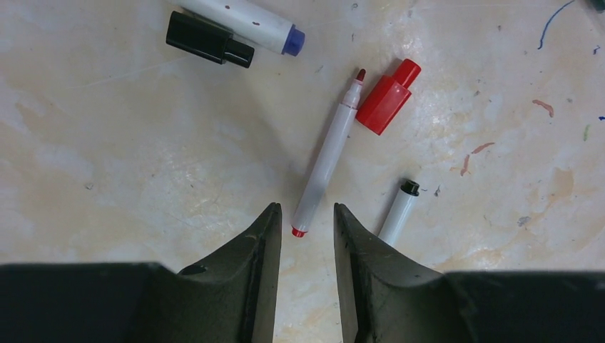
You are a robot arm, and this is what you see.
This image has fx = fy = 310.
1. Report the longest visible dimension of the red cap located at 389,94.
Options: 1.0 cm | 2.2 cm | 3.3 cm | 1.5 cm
3.3 cm
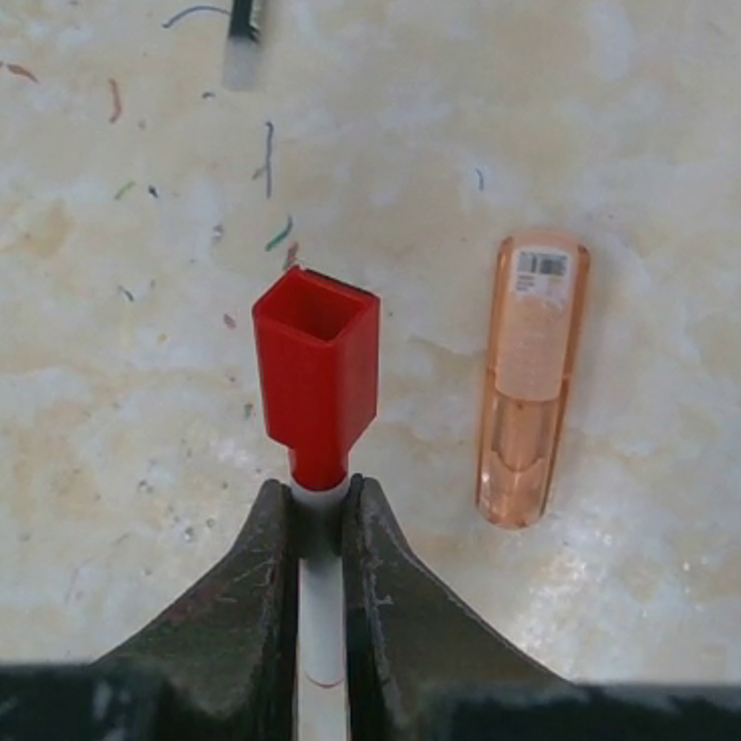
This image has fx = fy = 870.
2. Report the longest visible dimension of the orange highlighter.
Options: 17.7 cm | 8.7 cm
8.7 cm
